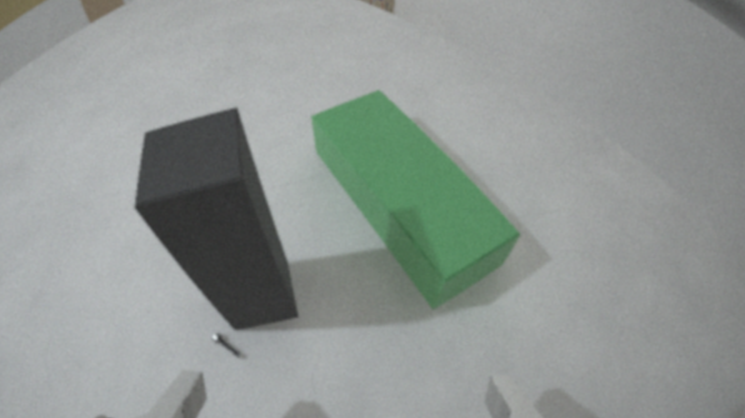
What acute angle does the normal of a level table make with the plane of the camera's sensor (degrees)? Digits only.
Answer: 54
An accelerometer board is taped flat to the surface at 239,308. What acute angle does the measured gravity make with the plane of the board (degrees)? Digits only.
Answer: 0
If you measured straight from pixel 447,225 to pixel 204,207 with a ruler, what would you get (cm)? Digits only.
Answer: 11.3
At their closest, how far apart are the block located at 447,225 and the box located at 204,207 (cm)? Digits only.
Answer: 5.0
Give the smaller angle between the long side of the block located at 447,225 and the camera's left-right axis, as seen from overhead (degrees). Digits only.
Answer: 58
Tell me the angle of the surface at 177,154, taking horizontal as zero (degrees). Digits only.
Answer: 0
